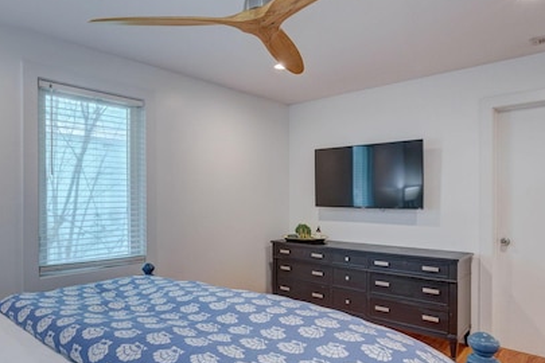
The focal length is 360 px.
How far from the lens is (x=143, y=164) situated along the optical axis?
296 cm

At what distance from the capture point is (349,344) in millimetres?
1198

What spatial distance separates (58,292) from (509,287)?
11.7 feet

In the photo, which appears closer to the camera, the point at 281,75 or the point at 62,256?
the point at 62,256

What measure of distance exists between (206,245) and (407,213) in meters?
2.02

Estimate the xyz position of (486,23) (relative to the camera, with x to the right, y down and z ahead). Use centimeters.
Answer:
(139, -103, 259)

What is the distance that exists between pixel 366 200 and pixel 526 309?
1.59 meters

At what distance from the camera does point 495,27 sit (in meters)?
2.66

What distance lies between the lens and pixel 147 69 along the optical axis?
3055mm

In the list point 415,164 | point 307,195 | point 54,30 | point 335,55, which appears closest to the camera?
point 54,30

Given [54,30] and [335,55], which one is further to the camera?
[335,55]

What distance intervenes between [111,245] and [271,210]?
1.97 meters

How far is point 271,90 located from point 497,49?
6.46 ft

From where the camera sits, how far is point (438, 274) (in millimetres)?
3036

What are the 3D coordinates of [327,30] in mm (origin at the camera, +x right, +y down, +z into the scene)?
(356, -1018, 2549)

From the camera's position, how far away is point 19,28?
7.64ft

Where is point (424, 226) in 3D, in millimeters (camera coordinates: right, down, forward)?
(1445, 448, 3620)

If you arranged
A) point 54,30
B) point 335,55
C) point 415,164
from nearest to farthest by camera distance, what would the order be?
1. point 54,30
2. point 335,55
3. point 415,164

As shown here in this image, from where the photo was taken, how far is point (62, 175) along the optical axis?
8.23 feet

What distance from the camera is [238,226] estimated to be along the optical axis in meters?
3.81

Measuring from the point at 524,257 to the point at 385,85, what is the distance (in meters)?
2.01

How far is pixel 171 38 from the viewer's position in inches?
101

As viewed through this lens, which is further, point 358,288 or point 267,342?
point 358,288
